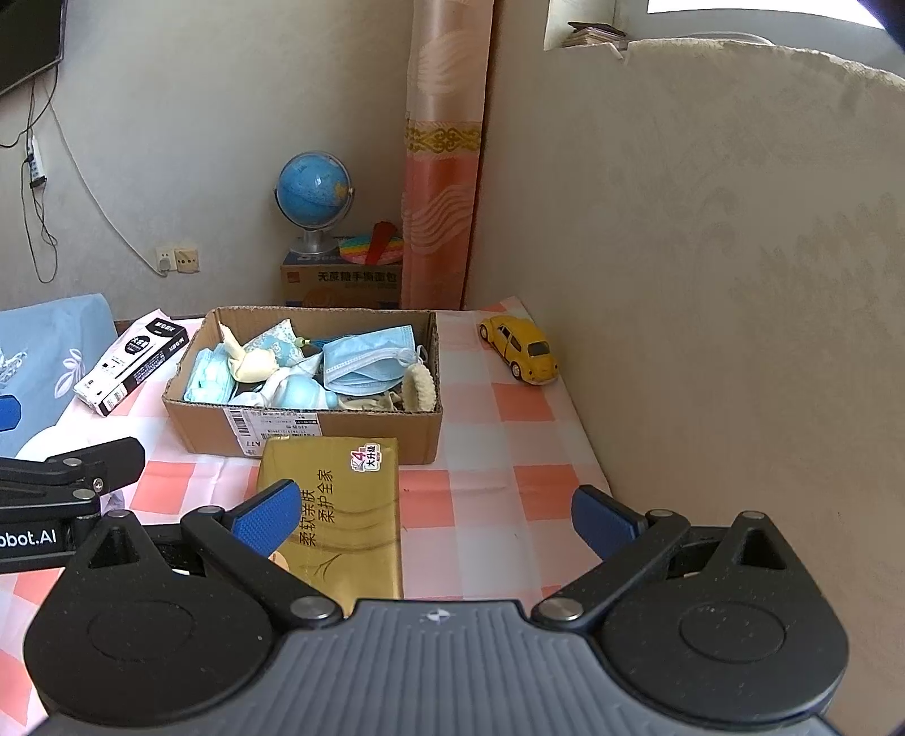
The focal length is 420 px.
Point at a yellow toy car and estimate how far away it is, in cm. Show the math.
Position in the image: (516, 338)
Opposite edges: (506, 360), (540, 331)
Size in pixels = √((540 − 506)² + (360 − 331)²) = 45 px
Real size ≈ 5.0 cm
Depth = focal length × real size / size in pixels = 420 × 5.0 / 45 = 46.7 cm
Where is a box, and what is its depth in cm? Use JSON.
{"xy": [208, 428], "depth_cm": 30.6}
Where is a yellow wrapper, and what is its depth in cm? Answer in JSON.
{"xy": [344, 550], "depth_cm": 22.1}
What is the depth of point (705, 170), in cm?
20.9
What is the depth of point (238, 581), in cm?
6.1
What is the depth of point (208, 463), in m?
0.328
